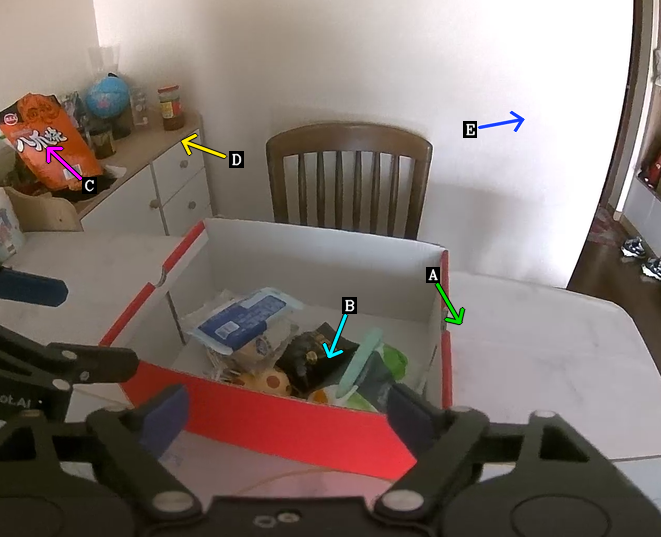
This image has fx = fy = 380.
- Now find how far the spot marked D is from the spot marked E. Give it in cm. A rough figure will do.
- Around 98 centimetres
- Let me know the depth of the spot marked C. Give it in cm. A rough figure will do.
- Around 57 centimetres
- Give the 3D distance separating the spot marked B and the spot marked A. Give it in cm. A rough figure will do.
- Around 20 centimetres
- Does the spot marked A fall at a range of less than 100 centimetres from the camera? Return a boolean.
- True
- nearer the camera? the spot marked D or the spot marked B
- The spot marked B
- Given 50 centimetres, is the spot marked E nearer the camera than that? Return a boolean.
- False
